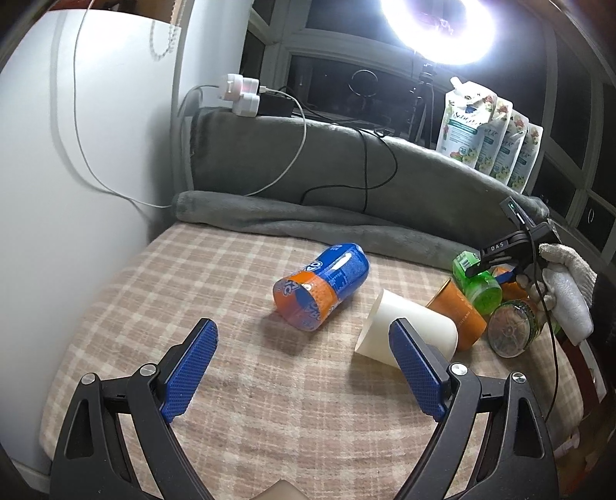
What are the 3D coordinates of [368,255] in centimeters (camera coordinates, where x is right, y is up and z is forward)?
(11.3, 0.1, 40.4)

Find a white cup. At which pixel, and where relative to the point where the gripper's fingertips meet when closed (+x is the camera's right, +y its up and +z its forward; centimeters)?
(426, 325), offset (11.6, -3.1, 6.6)

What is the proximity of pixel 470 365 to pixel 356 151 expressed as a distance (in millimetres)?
365

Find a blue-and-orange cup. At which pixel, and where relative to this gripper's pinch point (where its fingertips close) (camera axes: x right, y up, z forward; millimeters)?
(322, 284), offset (18, 6, 106)

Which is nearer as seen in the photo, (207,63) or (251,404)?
(251,404)

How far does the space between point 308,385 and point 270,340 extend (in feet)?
0.211

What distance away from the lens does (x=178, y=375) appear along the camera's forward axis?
69 mm

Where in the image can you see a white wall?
[58, 192]

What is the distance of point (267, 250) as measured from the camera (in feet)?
1.205

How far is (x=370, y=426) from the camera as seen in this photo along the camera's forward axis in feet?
0.556

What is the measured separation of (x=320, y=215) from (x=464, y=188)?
0.924ft

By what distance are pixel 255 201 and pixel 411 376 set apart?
1.192ft

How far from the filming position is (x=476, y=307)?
295mm

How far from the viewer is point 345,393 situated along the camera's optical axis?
0.197m

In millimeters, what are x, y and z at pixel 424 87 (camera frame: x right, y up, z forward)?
(248, 348, 349)

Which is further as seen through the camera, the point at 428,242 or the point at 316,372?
the point at 428,242

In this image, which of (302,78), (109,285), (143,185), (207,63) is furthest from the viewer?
(302,78)

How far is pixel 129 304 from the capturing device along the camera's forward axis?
230 mm

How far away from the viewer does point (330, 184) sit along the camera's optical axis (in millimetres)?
394

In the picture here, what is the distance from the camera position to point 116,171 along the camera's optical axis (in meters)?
0.261
